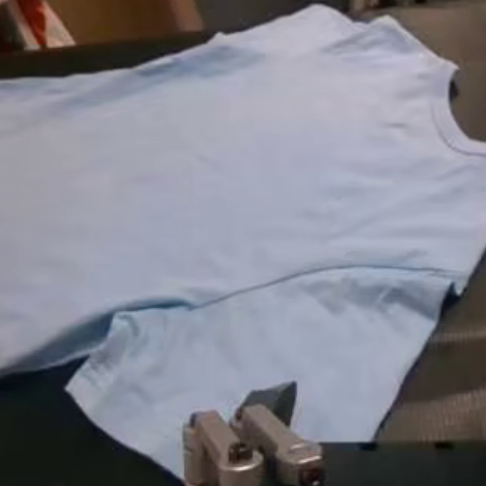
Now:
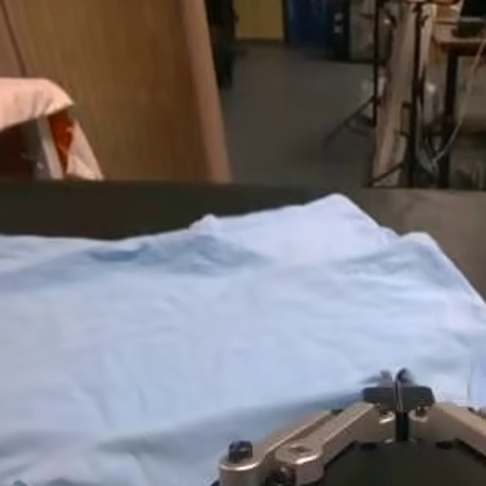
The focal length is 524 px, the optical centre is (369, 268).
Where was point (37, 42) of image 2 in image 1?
out of view
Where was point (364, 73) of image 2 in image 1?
out of view
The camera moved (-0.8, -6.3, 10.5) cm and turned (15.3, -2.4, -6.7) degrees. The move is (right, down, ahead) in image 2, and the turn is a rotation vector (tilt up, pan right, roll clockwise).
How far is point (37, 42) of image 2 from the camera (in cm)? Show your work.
Same point in image 1: out of view, so can't triangulate
Estimated depth ≈ 158.2 cm
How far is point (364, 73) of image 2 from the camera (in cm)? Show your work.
Same point in image 1: out of view, so can't triangulate
Estimated depth ≈ 519.6 cm
